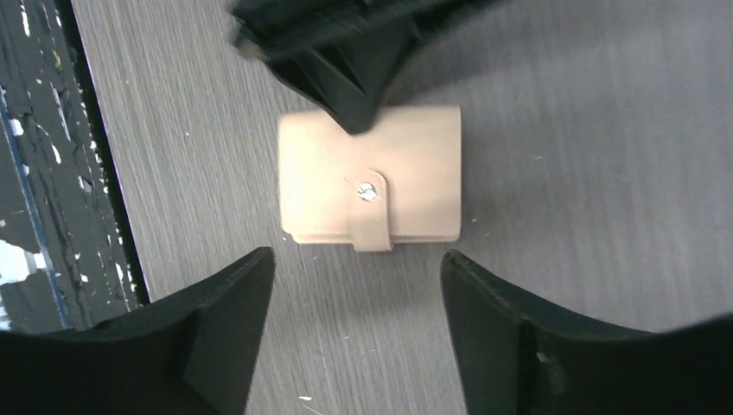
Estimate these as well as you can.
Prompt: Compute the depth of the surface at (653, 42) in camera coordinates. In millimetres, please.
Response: 200 mm.

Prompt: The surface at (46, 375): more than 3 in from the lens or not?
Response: No.

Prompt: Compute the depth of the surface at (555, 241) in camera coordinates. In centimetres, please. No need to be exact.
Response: 22 cm.

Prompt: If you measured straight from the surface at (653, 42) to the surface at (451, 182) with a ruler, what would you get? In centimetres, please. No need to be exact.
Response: 13 cm.

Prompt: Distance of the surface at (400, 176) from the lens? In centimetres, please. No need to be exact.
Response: 20 cm.

